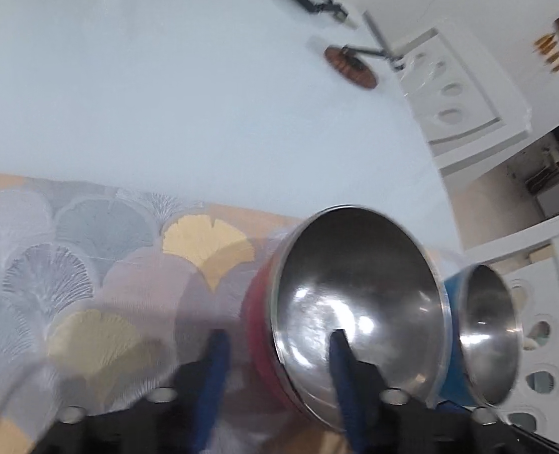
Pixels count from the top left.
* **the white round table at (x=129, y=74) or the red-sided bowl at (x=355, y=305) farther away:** the white round table
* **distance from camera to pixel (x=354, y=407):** 76 mm
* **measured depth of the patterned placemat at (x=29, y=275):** 121 mm
